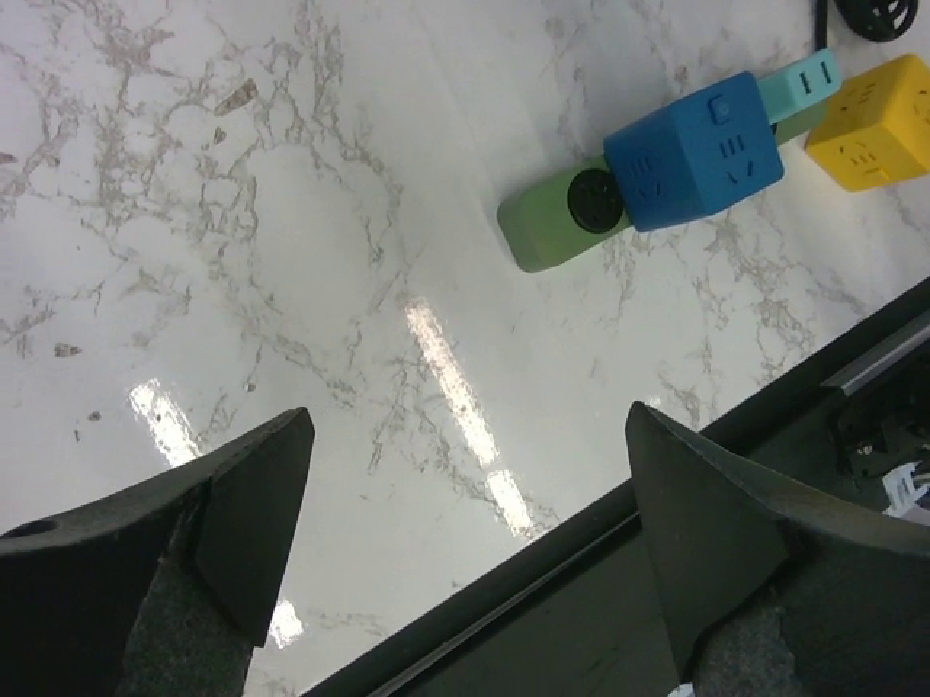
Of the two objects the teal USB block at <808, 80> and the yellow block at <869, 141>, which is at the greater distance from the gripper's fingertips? the yellow block
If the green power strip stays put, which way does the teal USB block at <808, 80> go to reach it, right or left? left
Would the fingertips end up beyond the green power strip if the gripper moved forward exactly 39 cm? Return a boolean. true
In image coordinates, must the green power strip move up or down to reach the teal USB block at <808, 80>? up
